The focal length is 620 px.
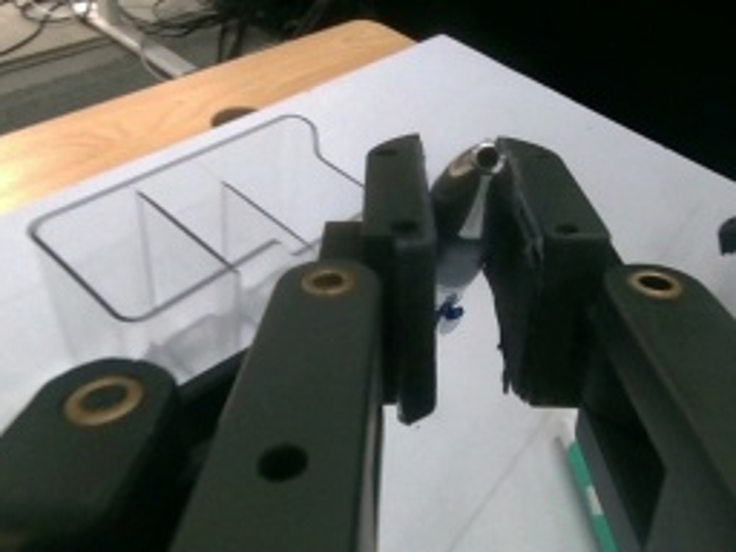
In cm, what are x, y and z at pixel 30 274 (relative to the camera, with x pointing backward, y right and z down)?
(-33.4, -17.4, -0.1)

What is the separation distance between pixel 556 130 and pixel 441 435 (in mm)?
330

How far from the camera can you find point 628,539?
68 millimetres

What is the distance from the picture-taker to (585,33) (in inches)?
40.26

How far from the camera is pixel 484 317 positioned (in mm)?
357

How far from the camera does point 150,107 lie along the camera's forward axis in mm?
494

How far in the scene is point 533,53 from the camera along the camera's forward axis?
3.673ft

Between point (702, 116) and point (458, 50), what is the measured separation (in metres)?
0.539

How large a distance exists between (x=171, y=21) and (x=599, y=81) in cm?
142.2

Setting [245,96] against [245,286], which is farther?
[245,96]

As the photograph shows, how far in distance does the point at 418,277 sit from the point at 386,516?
0.211 m

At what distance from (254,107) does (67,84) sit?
133.5cm

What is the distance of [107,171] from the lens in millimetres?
431

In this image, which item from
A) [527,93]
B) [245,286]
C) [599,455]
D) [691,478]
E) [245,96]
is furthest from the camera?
[527,93]

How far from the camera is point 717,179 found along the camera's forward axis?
50.8 centimetres

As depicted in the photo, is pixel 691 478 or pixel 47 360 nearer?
pixel 691 478

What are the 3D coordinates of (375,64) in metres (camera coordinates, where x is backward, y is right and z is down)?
(-0.559, 0.007, -0.193)

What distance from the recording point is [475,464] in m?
0.290

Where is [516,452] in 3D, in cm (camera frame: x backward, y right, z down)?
(-29.7, 7.1, 8.4)

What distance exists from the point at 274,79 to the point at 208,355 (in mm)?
379

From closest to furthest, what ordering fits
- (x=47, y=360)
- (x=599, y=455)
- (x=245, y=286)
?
(x=599, y=455) < (x=245, y=286) < (x=47, y=360)

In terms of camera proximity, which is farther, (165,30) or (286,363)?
(165,30)

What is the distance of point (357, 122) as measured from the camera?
1.603 ft
